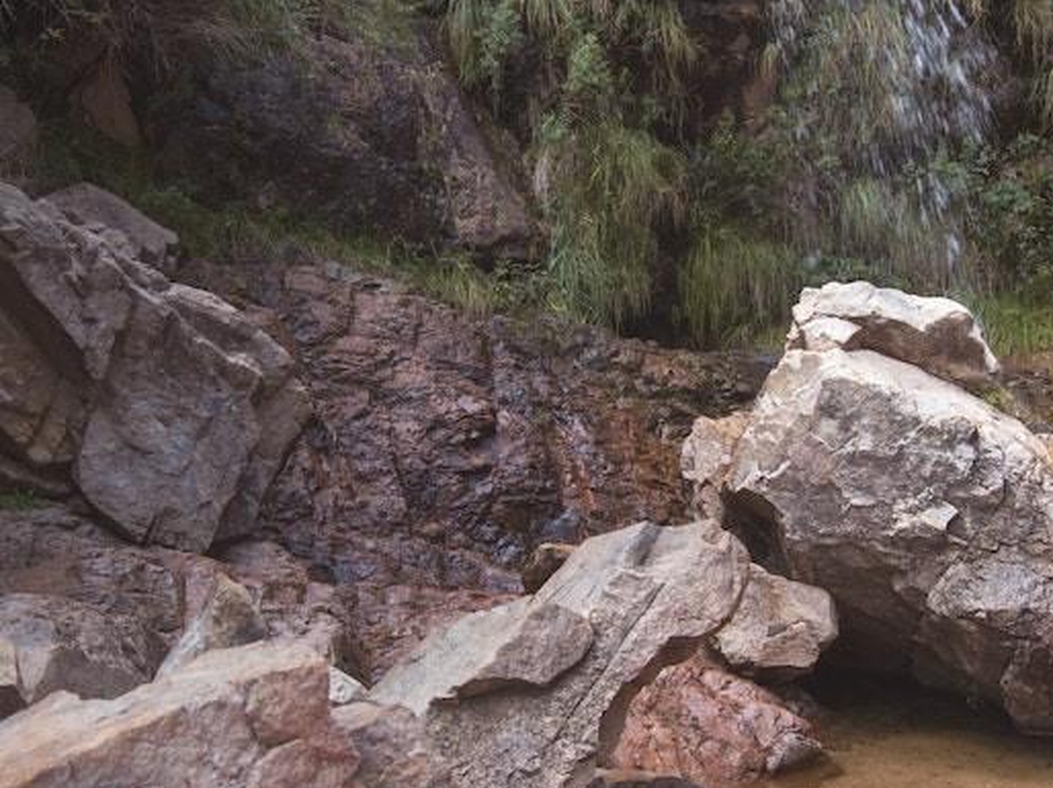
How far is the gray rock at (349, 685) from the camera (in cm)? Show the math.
Endpoints: (334, 666), (334, 705)
Actual size ~ 8.6 cm
Size in pixels = 705 - 666 = 39 px
Focal length ~ 1250 px
Distance = focal length * actual size / size in pixels = 1250 * 8.6 / 39 = 275.6 cm
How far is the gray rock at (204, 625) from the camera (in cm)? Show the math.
Endpoints: (156, 671), (266, 628)
Actual size ~ 29.2 cm
Size in pixels = sqrt((266 - 156)**2 + (671 - 628)**2) = 118 px
Distance = focal length * actual size / size in pixels = 1250 * 29.2 / 118 = 309.3 cm
